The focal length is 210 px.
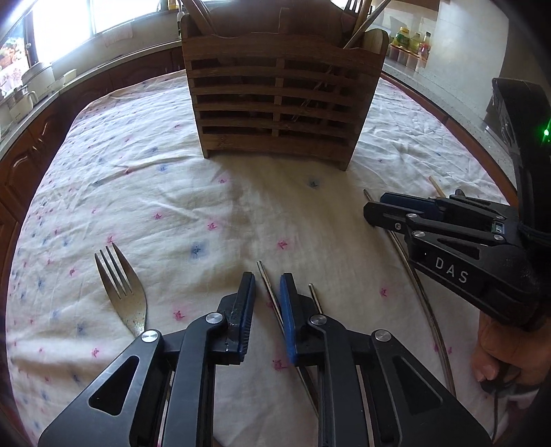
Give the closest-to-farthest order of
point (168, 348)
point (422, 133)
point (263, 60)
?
point (168, 348) < point (263, 60) < point (422, 133)

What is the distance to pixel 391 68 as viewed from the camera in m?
0.449

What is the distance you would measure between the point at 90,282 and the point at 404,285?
23.6cm

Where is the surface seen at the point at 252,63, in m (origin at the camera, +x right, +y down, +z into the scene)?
(-0.009, -0.117, 0.120)

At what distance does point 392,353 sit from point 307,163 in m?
0.175

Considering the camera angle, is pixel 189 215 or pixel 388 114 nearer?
pixel 189 215

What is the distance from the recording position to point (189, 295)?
121 millimetres

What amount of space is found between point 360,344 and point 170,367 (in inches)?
2.82

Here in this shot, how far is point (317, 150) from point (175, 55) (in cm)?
111.0

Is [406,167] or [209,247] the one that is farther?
[406,167]

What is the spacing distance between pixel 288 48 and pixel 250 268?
0.505ft

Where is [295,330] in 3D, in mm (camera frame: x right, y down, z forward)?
(12, 39, 71)

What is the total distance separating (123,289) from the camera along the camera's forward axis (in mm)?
117

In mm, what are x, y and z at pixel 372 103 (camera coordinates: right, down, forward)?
(204, -230, 315)

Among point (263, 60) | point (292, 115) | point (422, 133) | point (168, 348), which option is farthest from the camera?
point (422, 133)

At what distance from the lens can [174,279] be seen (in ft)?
0.415

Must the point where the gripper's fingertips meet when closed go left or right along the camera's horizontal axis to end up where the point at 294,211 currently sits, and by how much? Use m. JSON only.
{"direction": "right", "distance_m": 0.023}

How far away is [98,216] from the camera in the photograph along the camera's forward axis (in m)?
0.151

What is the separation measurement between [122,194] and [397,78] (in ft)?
2.481

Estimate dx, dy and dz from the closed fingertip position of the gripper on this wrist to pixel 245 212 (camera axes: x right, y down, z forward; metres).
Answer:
(-0.014, -0.045, 0.028)

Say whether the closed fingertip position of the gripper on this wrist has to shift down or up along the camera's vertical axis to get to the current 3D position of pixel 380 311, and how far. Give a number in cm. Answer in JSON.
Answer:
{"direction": "down", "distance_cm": 2.3}

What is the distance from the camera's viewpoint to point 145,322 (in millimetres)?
108

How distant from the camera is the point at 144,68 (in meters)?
0.746

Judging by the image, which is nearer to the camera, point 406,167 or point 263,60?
point 263,60

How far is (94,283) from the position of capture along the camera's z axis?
0.384ft

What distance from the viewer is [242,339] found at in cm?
7.0

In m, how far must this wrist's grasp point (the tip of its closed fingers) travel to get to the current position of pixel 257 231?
0.036
